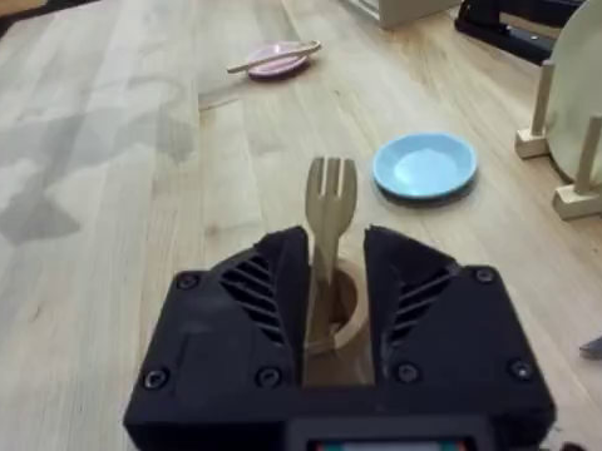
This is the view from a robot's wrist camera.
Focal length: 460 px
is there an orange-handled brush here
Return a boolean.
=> false
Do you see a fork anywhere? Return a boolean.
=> true
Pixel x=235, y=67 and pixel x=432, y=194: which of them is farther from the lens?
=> pixel x=235, y=67
